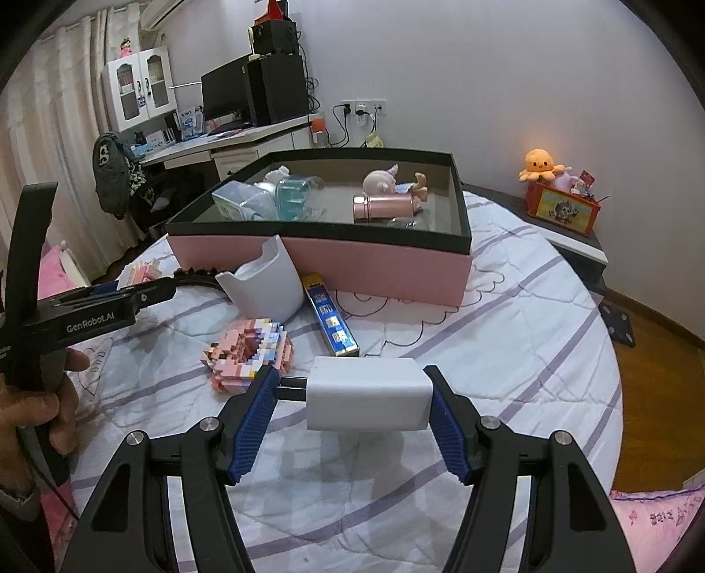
quick q: the pink brick model at (246, 352) under 24 centimeters from the cam? (yes/no)
Yes.
Please give distance of the pink brick model at (246, 352) from the blue flat pack at (330, 319). Roughly is fine.
Around 6 centimeters.
Roughly how far is the white plastic holder at (264, 286) from the white charger plug at (368, 399) in the actual scene? Roughly is fine.
Around 11 centimeters.
Next: the white plastic holder at (264, 286) or the white charger plug at (368, 399), which is closer to the camera?
The white charger plug.
